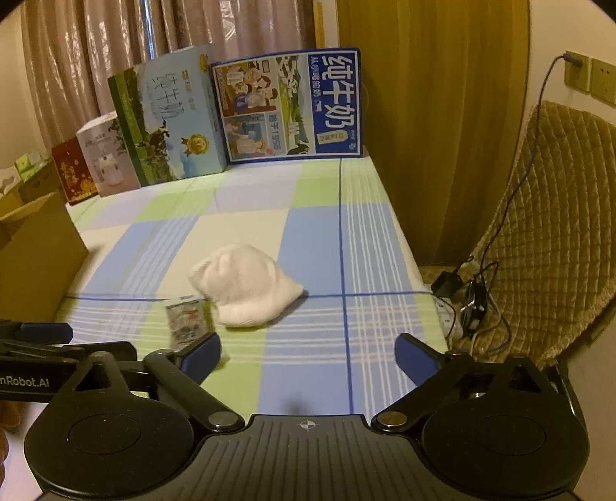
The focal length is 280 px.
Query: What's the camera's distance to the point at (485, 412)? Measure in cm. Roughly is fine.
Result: 5 centimeters
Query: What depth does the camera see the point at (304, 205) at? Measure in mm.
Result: 432 millimeters
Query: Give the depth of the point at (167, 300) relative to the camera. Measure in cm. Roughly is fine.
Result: 31 centimeters
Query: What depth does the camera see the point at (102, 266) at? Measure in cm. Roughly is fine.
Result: 37 centimeters
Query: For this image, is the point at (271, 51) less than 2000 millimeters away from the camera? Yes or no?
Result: yes
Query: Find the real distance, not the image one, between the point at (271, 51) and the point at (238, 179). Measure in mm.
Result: 1070 millimeters
